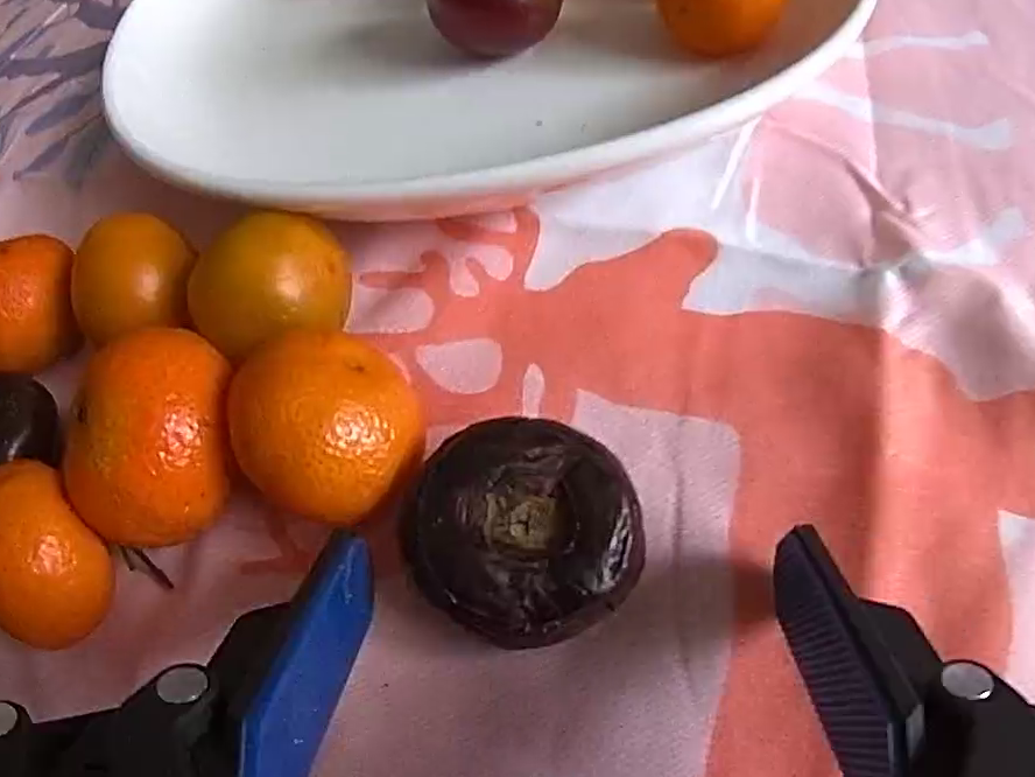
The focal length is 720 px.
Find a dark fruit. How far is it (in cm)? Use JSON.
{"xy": [520, 523], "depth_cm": 11.4}
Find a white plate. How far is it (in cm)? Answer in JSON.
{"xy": [268, 81], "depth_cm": 20.6}
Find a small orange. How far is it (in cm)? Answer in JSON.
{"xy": [326, 422], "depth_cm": 11.5}
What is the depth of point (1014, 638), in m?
0.108
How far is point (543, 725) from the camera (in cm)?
11.3
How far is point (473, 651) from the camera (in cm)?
12.1
